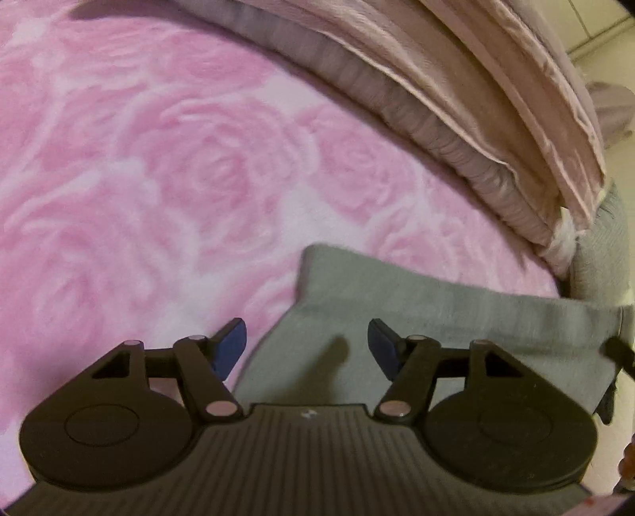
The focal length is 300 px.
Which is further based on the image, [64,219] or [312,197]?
[312,197]

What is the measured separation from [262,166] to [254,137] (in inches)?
1.02

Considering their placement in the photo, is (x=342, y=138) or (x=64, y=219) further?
(x=342, y=138)

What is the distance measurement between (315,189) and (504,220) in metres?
0.381

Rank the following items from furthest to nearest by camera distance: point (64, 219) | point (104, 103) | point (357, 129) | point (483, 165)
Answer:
point (483, 165), point (357, 129), point (104, 103), point (64, 219)

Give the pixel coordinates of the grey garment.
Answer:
(417, 317)

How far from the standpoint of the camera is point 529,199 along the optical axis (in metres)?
0.355

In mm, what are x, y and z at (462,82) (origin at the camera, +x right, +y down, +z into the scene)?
(160, -176, 241)

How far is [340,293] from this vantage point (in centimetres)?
18.7

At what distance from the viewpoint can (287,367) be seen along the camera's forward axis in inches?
6.10

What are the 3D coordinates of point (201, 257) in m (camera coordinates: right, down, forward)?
(-0.060, 0.003, 0.158)

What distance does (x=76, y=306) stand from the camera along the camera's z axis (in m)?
0.112

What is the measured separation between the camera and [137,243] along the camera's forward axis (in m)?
0.140

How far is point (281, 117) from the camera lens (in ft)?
0.736

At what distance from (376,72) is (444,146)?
12.5 centimetres

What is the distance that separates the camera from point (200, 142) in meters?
0.179

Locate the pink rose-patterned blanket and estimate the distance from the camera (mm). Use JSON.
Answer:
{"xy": [158, 178], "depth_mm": 157}

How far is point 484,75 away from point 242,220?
0.284m

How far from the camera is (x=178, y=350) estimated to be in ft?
0.289
